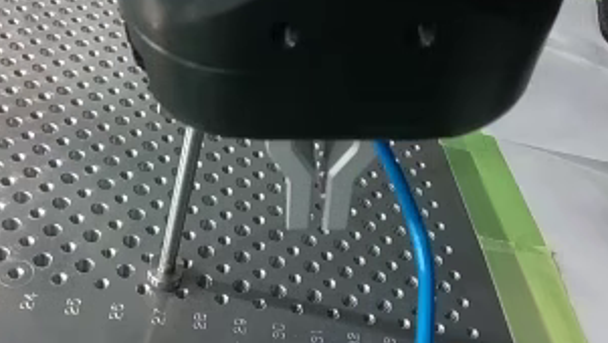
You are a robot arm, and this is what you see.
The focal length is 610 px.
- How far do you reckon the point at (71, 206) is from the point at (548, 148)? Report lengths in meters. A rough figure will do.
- 0.38 meters.
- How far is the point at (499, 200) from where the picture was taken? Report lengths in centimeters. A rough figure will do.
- 44 centimeters.
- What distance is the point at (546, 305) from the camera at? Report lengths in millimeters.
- 375 millimeters.
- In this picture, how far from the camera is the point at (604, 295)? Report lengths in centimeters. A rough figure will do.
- 40 centimeters.
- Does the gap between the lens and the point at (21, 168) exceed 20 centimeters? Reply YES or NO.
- YES.
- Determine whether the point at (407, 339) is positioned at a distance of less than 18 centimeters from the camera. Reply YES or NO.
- NO.
